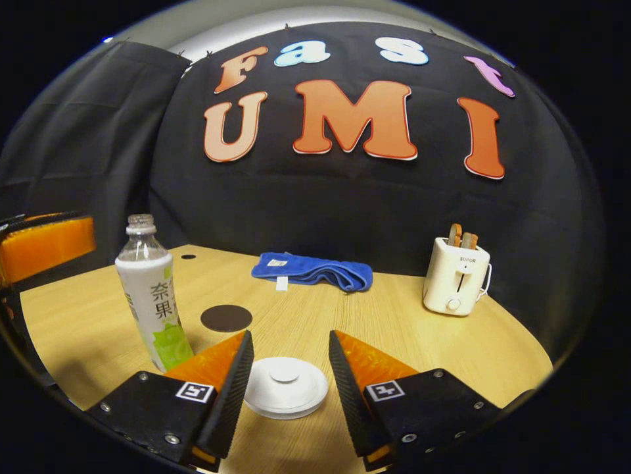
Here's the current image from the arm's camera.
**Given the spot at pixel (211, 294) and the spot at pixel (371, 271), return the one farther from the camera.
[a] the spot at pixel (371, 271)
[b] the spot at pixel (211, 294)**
a

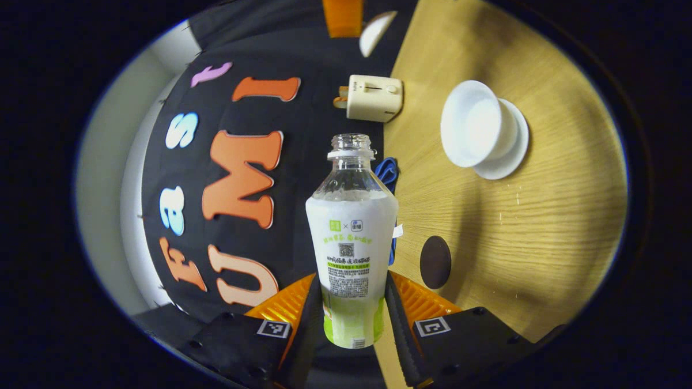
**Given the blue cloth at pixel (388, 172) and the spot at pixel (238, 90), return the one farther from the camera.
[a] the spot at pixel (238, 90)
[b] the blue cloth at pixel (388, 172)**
a

